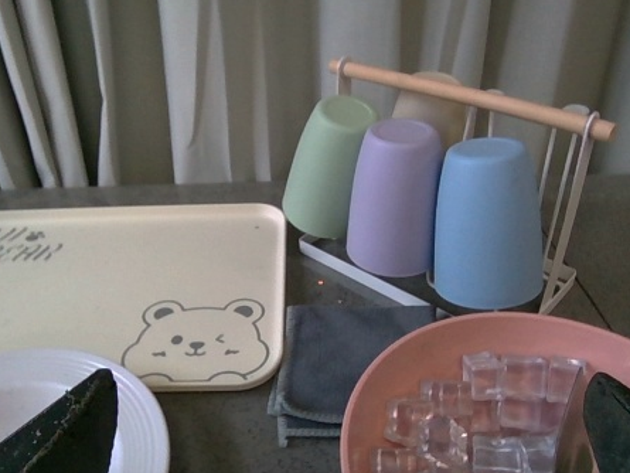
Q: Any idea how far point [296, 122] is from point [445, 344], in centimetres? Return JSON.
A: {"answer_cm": 42.0}
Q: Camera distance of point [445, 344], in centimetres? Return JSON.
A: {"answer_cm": 32.4}
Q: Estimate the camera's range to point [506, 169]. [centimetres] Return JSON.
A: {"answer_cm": 36.1}
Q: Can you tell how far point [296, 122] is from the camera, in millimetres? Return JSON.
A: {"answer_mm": 682}
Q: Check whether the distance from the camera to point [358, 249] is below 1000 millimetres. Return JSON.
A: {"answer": true}
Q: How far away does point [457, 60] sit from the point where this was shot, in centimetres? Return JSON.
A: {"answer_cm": 61.2}
